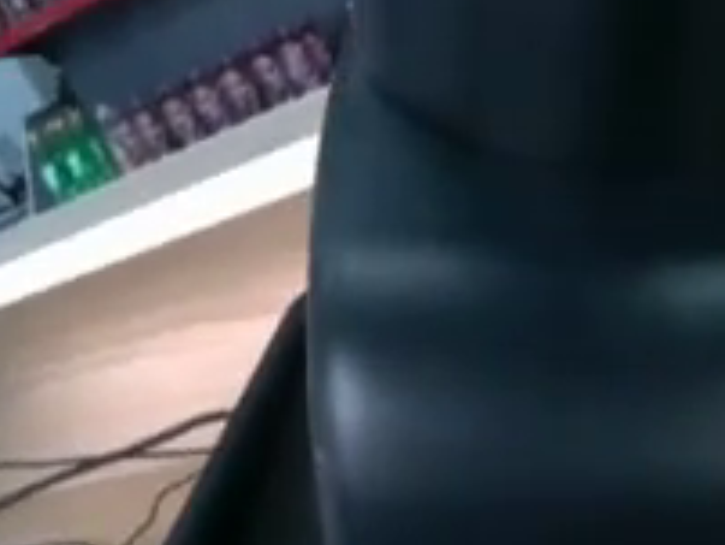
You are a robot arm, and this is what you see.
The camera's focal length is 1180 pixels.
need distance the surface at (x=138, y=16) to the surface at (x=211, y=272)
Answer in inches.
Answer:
61.8 in.
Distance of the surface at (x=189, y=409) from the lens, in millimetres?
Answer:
738 mm.
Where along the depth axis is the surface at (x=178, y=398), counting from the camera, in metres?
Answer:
0.738 m.
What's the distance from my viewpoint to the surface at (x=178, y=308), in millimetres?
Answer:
705 mm.
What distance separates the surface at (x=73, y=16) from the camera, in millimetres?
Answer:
2206 mm.
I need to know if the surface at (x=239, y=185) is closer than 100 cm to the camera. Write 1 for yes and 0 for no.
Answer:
1
